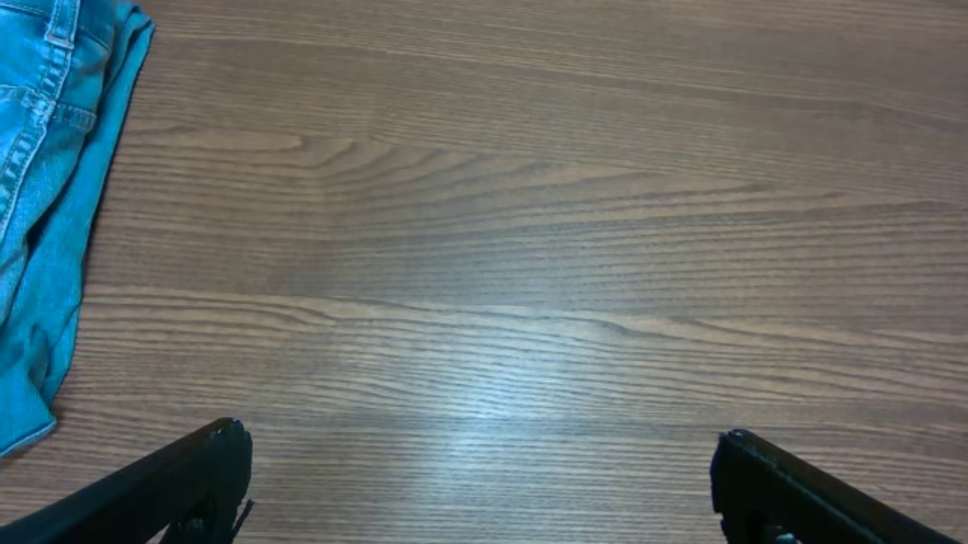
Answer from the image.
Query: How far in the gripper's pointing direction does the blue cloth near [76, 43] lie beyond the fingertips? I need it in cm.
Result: about 25.3 cm
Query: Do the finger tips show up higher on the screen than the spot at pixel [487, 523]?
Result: yes
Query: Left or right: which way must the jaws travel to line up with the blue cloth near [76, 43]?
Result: left
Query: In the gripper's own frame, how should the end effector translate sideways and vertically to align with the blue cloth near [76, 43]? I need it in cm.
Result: 24.7 cm to the left / 6.8 cm up
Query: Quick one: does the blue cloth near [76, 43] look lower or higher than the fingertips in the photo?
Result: higher
